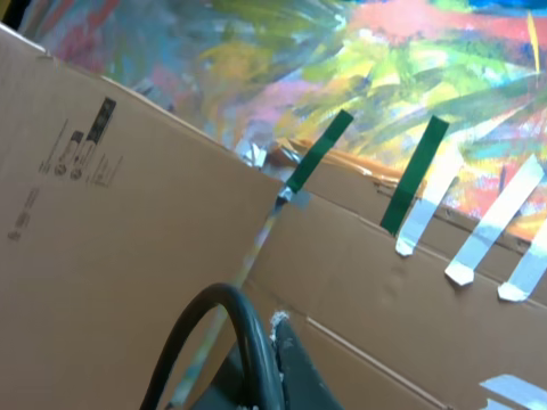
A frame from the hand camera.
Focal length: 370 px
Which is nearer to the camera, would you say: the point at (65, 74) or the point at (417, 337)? the point at (65, 74)
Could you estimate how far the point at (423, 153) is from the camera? 37.2 in
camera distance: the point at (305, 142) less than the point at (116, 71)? yes
